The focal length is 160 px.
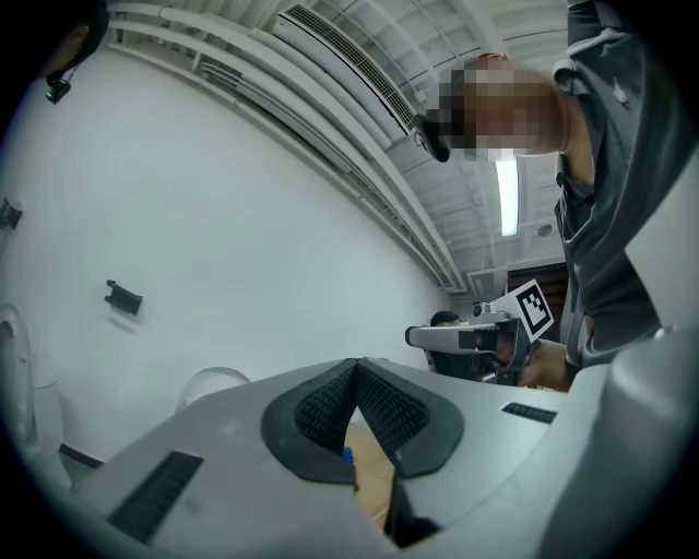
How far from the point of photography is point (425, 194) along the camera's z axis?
68.88 inches

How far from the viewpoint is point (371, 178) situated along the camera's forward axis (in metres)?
1.332

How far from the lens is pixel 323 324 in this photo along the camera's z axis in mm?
1157

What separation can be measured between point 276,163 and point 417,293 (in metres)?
2.374

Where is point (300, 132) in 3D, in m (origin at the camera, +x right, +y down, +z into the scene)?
(-0.424, -1.219, 1.082)

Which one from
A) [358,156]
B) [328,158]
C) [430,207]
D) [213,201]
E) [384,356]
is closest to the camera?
[213,201]

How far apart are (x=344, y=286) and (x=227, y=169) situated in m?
1.183

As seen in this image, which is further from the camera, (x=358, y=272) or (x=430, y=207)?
(x=430, y=207)

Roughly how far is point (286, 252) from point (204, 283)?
517 millimetres

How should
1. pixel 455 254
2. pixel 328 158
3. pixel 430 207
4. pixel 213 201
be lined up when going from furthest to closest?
pixel 455 254, pixel 430 207, pixel 328 158, pixel 213 201

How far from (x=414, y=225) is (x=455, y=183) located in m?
0.676

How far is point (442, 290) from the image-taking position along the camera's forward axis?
10.989ft

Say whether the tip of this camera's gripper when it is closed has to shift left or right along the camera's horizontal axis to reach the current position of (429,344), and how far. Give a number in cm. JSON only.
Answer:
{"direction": "right", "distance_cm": 8.6}

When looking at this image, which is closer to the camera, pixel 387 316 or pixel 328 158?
pixel 328 158

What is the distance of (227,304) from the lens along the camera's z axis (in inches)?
29.05

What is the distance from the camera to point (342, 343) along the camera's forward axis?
4.092ft

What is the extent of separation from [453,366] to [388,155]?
184.0 cm

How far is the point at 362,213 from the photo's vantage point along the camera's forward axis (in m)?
1.702

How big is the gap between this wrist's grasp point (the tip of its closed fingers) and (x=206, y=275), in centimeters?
93.4

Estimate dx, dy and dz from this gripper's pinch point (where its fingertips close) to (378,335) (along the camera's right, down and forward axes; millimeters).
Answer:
(258, 523, 1469)

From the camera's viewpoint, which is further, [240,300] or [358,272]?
[358,272]

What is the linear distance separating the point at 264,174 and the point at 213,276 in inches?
30.27

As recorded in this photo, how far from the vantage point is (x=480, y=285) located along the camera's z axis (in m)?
3.105

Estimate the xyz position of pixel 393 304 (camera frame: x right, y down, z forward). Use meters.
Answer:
(0.488, 0.303, 1.865)

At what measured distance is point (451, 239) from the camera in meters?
2.328

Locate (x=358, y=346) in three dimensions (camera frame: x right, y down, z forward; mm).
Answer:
(62, 596, 1365)

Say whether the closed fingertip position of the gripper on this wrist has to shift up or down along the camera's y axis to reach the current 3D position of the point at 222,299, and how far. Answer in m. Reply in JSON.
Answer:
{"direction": "down", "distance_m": 0.059}
